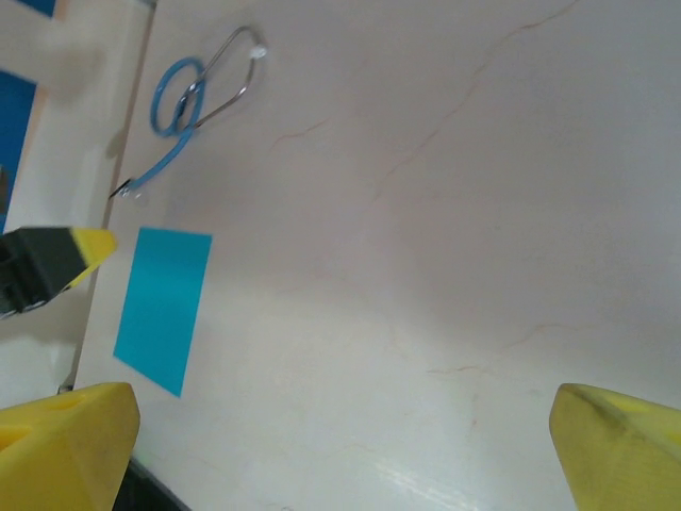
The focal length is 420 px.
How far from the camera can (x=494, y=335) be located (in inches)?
10.84

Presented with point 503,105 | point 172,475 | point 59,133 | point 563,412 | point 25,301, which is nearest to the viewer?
point 563,412

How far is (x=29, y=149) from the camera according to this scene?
65.6 cm

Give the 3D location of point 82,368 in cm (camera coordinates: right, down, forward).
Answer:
(-42.1, 18.6, 68.1)

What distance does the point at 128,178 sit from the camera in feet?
2.248

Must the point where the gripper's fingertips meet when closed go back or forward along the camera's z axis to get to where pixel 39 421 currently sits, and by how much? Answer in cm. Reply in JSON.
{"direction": "back", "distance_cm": 2.1}

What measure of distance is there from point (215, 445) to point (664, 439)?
1.464 feet

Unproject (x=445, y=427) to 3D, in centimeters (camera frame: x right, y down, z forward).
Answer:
(7.3, 11.8, 28.6)

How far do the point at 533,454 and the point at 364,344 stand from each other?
0.140 metres

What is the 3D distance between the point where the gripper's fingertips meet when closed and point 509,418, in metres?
0.210

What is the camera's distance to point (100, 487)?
82 millimetres

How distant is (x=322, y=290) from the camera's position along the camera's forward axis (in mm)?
376

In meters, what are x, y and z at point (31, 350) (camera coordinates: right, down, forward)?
(-0.506, 0.157, 0.681)

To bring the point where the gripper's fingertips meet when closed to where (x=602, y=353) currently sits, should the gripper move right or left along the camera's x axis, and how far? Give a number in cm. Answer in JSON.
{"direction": "right", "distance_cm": 14.9}

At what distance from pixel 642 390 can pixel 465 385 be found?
0.324ft

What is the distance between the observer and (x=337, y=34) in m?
0.418

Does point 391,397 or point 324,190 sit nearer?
point 391,397

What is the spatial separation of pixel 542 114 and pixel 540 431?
20.3cm

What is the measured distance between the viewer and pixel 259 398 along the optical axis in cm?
40.6

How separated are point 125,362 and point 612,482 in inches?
25.08

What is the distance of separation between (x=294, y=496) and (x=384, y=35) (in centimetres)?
41.8

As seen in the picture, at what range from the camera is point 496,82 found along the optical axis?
30.3cm

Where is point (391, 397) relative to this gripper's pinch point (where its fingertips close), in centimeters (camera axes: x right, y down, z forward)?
(3.8, 7.4, 22.2)

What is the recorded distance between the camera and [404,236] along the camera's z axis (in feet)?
1.087

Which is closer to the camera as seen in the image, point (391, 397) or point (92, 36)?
point (391, 397)

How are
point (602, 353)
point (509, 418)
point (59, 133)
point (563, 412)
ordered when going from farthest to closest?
1. point (59, 133)
2. point (509, 418)
3. point (602, 353)
4. point (563, 412)

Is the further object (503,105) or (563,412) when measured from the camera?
(503,105)
